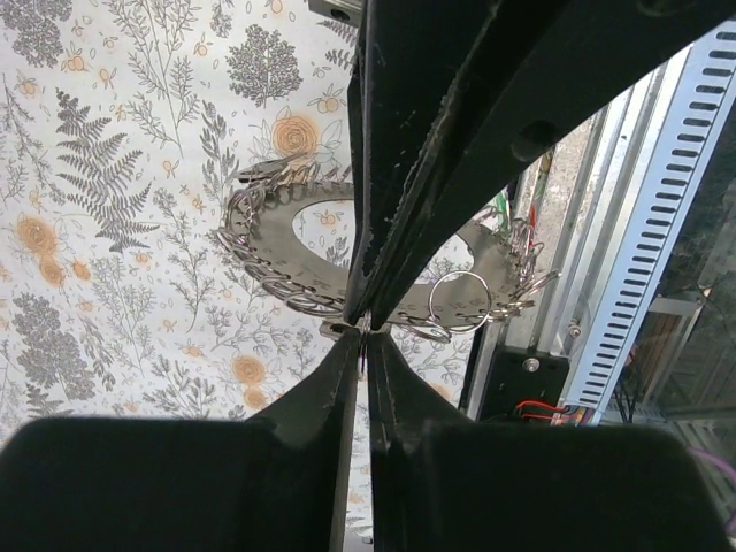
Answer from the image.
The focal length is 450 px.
### whats closer to the camera the point at (x=714, y=277) or the point at (x=553, y=493)
the point at (x=553, y=493)

### How far is the point at (x=714, y=277) located from the point at (x=182, y=273)? (Unit: centimetres)
about 91.5 centimeters

### Looking at this photo, what's the depth of the point at (x=314, y=308)? (Unit: centimetres)
about 16.1 centimeters

### Range to the point at (x=368, y=457)? (Unit: centimetres)
about 52.4 centimeters

### How far does the point at (x=182, y=273) lie from the point of view of this shot? (Unit: centimetres)
about 45.7 centimeters

### Is the point at (x=75, y=322) out past 100 centimeters from the camera? Return a boolean.
false

### What distance separates the point at (x=274, y=368) from the camera? (Unit: centimetres)
about 49.1 centimeters

### What's the as-the-crow-flies distance from the point at (x=75, y=322) to the point at (x=553, y=493)? (Unit: centimetres)
about 60.0 centimeters

